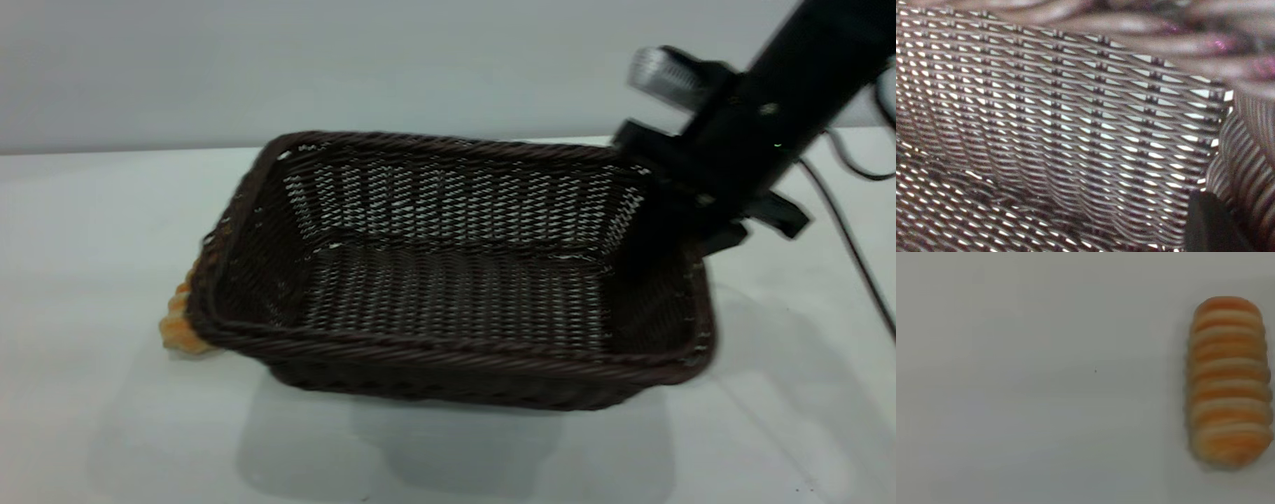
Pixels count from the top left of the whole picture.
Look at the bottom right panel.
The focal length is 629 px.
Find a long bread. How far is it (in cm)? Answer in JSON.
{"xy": [1231, 383], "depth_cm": 47.9}
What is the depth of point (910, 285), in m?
0.56
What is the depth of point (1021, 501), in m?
0.48
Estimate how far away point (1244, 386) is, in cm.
47.8
